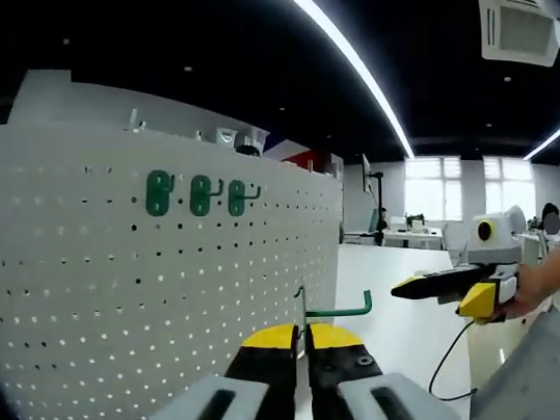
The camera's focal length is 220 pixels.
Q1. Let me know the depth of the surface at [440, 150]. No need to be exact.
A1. About 440 centimeters.

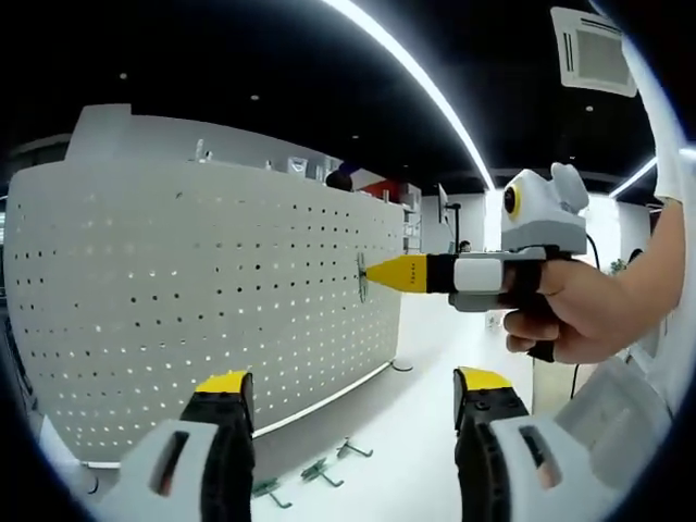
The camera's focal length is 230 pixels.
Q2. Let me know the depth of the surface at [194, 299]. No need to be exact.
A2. About 20 centimeters.

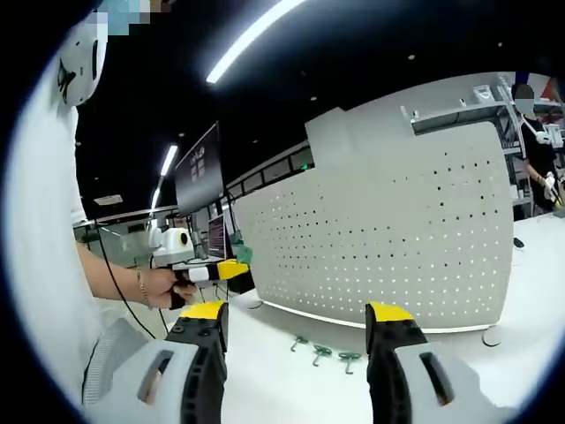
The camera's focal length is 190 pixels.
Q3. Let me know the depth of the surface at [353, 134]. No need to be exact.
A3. About 271 centimeters.

